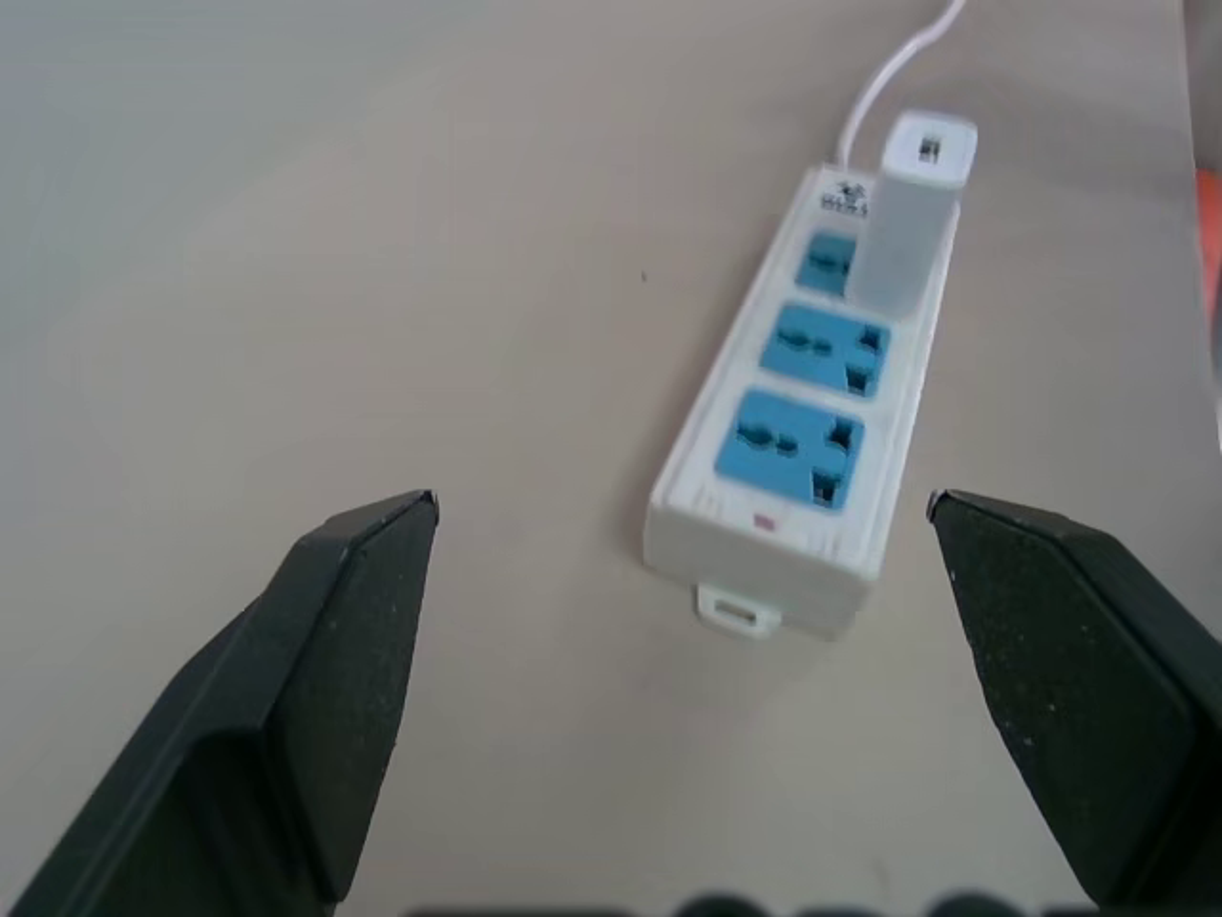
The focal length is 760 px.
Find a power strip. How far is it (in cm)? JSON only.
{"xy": [774, 495], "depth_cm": 18.8}
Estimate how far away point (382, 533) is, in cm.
8.4
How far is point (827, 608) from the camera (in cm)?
19.2
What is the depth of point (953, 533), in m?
0.10
